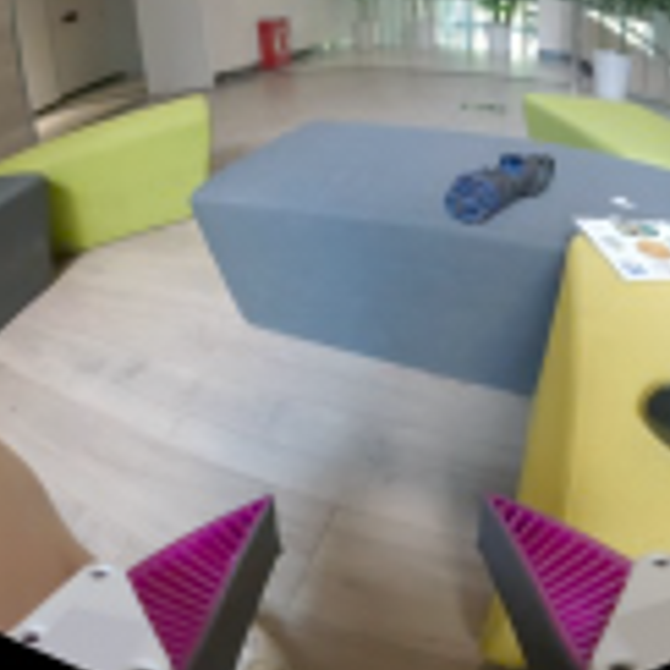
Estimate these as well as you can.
Query: What distance separates the surface at [469, 151] from the camera? Reply in plain English.
Result: Looks like 87.8 cm.
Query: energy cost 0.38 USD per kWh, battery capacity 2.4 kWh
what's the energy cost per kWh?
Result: 0.38 USD per kWh
Query: Kindly provide the distance between the grey-blue platform near [359, 238] and the white sheet near [661, 255]. Reply in plain English.
Result: The distance is about 44.1 cm.
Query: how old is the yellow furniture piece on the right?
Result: Can't tell its age from a photo.
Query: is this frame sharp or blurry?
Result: It's blurry and low-res, with fine detail smeared out.
Query: Give me the depth of the white sheet near [661, 255]. Reply in plain English.
Result: Its depth is about 45.1 cm.
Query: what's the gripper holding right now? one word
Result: Nothing
Query: between the grey-blue platform near [359, 238] and the yellow table near [617, 403] which is further from camera
Reply in plain English.
Result: The grey-blue platform is deeper.
